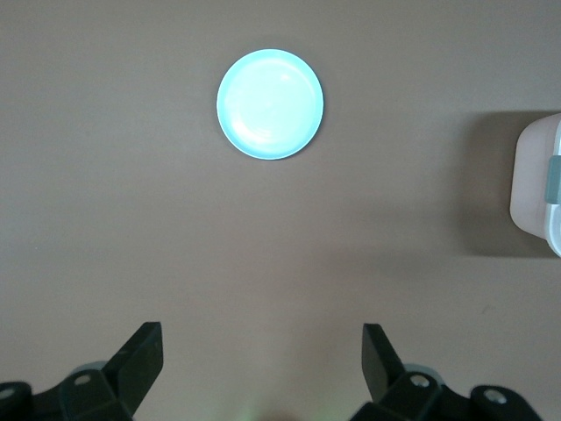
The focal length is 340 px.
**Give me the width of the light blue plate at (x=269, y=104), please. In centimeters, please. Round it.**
Approximately 19 cm.

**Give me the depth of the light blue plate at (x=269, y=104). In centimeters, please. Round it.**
Depth: 60 cm.

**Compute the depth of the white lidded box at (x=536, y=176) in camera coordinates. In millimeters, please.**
513 mm.

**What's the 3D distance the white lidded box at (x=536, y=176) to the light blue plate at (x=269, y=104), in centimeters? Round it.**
Roughly 44 cm.

